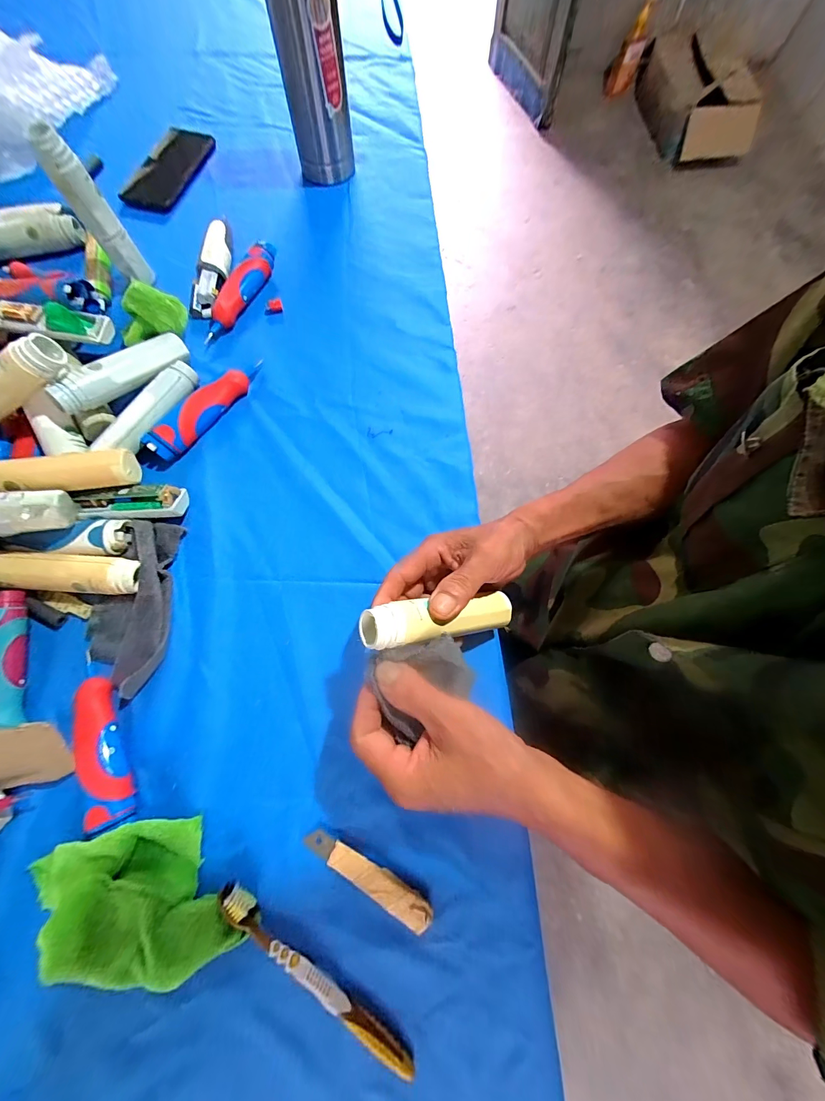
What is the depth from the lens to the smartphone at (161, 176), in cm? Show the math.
Edges: (198, 132), (139, 210)
True size across the view ≈ 14.1 cm
Size in pixels = sqrt((198 - 139)^2 + (210 - 132)^2) = 98 px
Focal length ≈ 360 px
Distance = focal length * true size / size in pixels = 360 * 14.1 / 98 = 51.8 cm
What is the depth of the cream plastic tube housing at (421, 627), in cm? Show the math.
Edges: (358, 631), (511, 603)
True size across the view ≈ 12.6 cm
Size in pixels = sqrt((511 - 358)^2 + (631 - 603)^2) = 156 px
Distance = focal length * true size / size in pixels = 360 * 12.6 / 156 = 29.1 cm
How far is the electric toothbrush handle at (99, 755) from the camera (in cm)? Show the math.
Edges: (91, 676), (113, 826)
True size across the view ≈ 12.5 cm
Size in pixels = sqrt((113 - 91)^2 + (826 - 676)^2) = 152 px
Distance = focal length * true size / size in pixels = 360 * 12.5 / 152 = 29.6 cm
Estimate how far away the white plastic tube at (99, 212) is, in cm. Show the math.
Edges: (31, 123), (147, 284)
True size across the view ≈ 21.6 cm
Size in pixels = sqrt((147 - 31)^2 + (284 - 123)^2) = 198 px
Distance = focal length * true size / size in pixels = 360 * 21.6 / 198 = 39.3 cm
